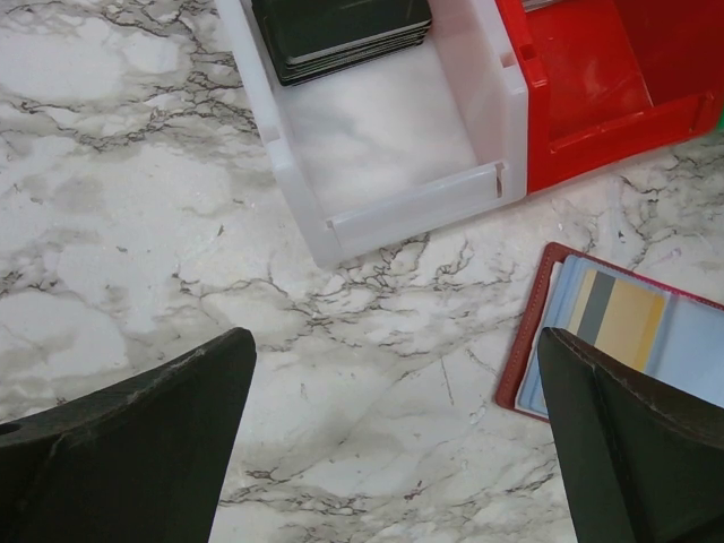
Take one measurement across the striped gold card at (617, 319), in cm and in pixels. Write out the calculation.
Physical size ≈ 5.2 cm
Edge pixels: (576, 304), (655, 334)
Size in pixels = √((655 - 576)² + (334 - 304)²) = 85 px
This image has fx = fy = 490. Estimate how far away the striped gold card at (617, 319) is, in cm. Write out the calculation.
Depth = focal length × physical size / size in pixels = 490 × 5.2 / 85 = 30.0 cm
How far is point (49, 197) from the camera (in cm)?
27.4
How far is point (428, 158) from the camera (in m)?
0.293
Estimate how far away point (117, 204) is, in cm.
27.7
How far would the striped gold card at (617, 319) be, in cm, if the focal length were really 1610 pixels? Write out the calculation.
Depth = focal length × physical size / size in pixels = 1610 × 5.2 / 85 = 98.5 cm
